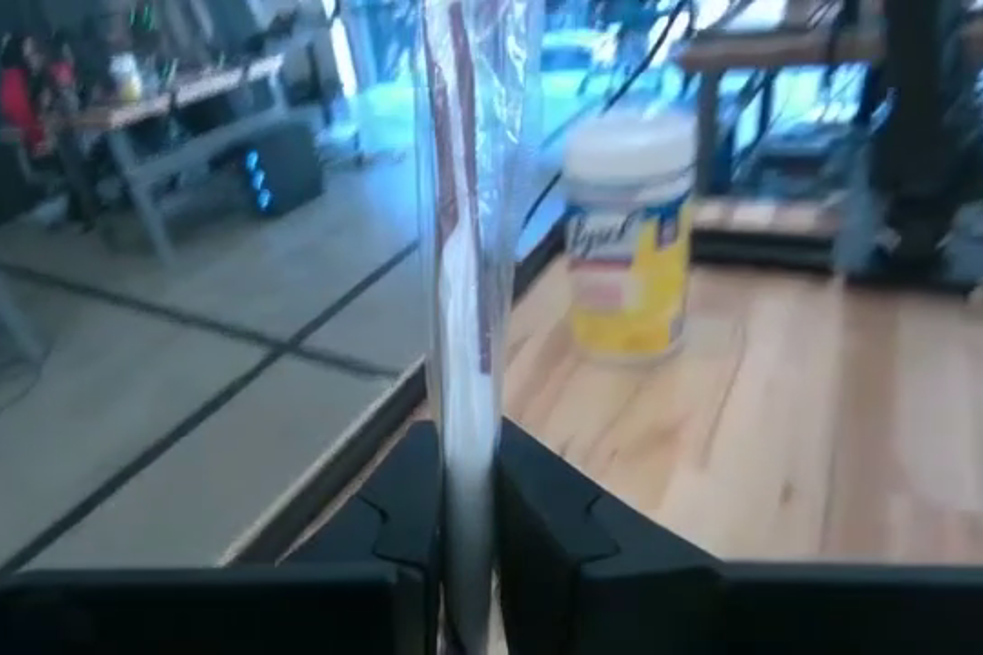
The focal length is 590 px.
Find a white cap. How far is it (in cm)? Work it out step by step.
Location: (630, 144)
Endpoints: (567, 146), (694, 146)
Apparent size = 694 − 567 = 127 px
Physical size ≈ 9.8 cm
Depth = focal length × physical size ÷ apparent size = 590 × 9.8 ÷ 127 = 45.5 cm
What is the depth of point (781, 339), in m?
0.55
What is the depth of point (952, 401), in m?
0.45
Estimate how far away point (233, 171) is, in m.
3.96
